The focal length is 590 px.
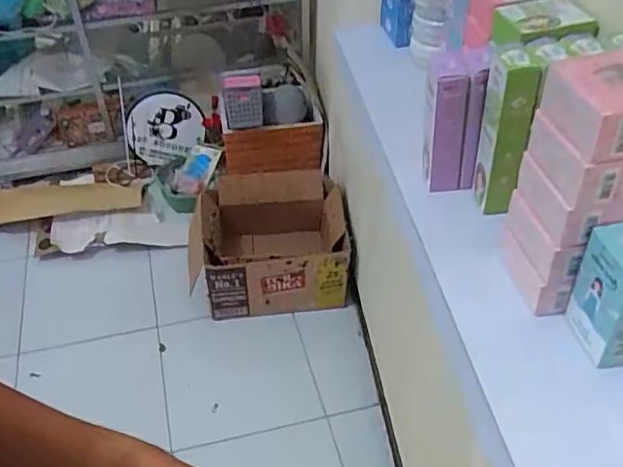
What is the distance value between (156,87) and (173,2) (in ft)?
1.357

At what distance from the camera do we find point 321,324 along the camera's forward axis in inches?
64.44

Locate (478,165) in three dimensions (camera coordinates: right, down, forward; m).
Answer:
(0.138, -0.057, 0.504)

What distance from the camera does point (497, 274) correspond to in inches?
18.36

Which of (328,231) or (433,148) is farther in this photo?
(328,231)

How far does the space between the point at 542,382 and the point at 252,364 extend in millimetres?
1247

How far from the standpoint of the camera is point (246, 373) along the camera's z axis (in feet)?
5.150

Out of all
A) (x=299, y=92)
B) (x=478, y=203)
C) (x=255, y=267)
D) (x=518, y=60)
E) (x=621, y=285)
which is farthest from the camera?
(x=299, y=92)

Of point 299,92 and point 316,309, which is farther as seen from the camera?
point 299,92

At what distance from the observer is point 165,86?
1758 mm

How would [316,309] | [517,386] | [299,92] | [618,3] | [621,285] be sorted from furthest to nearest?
[299,92]
[316,309]
[618,3]
[517,386]
[621,285]

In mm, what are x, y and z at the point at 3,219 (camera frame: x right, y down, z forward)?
(-965, -46, 1777)

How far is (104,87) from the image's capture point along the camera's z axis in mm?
1736

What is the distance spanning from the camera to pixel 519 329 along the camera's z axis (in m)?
0.427

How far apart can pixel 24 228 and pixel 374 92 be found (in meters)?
1.350

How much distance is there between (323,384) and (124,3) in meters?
1.113

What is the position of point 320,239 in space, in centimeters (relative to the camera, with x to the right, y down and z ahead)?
(2.4, 1.9, 179.8)

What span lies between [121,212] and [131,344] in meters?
0.410

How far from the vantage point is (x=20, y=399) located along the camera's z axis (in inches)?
14.95

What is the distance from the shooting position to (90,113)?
5.841 feet

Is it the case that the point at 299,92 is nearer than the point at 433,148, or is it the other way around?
the point at 433,148

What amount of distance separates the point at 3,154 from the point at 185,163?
0.575 metres

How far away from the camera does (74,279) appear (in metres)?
1.732
